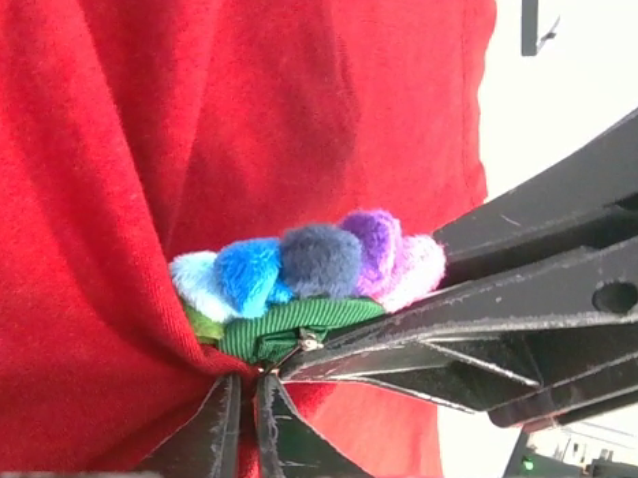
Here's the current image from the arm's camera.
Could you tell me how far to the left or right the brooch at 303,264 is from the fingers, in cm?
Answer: right: 1.3 cm
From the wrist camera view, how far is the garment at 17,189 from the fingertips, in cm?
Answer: 7.8 cm
